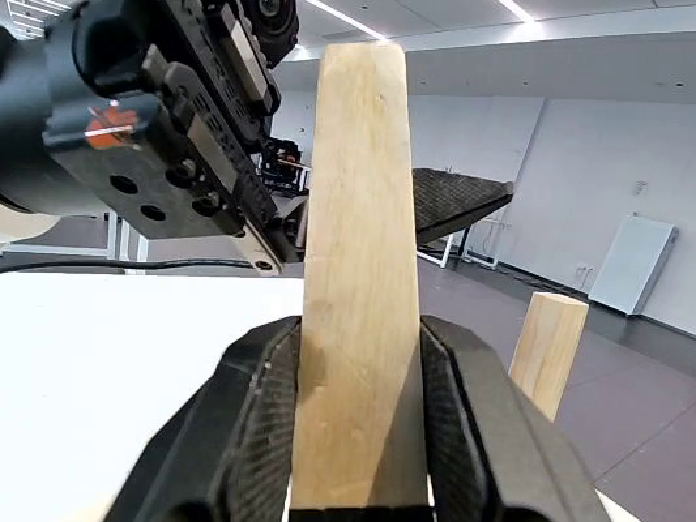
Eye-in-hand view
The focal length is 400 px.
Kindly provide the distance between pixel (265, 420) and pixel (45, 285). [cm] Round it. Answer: 66
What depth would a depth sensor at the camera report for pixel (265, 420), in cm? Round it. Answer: 7
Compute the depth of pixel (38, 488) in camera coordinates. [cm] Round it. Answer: 27
